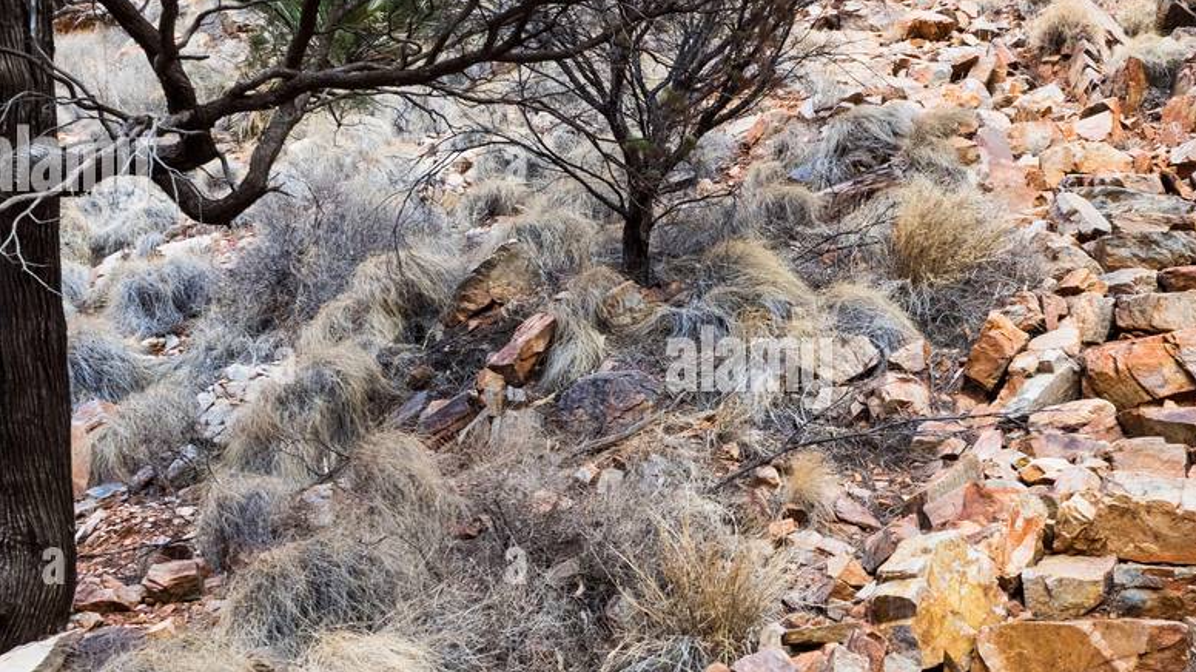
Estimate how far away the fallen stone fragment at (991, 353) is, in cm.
503.9
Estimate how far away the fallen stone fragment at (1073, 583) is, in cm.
365.4
